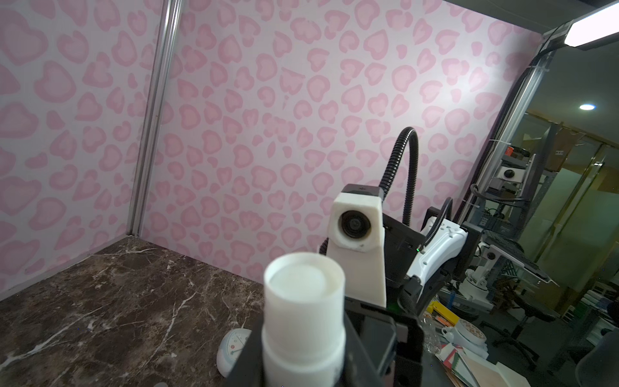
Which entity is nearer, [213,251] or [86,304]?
[86,304]

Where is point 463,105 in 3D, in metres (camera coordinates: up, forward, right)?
(0.245, 0.651, 0.489)

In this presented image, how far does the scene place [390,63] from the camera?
64.5 centimetres

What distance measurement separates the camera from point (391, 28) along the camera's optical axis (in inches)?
24.69

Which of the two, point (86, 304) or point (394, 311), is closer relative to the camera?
point (394, 311)

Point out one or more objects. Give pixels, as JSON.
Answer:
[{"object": "white dial clock", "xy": [230, 348]}]

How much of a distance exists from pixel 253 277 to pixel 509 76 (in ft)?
3.280

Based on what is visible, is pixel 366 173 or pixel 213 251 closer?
pixel 366 173

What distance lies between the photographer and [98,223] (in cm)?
62.3

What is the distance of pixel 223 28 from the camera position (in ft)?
2.100

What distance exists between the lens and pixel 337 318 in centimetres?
6.0

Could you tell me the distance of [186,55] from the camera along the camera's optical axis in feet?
2.156

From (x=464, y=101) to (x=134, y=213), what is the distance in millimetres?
1101

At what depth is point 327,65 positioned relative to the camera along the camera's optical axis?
0.653 metres

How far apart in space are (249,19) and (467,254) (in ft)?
2.525

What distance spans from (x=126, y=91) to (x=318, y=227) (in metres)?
0.666

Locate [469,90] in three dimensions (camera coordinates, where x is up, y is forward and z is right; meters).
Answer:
(0.284, 0.642, 0.499)

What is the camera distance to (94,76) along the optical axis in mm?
494
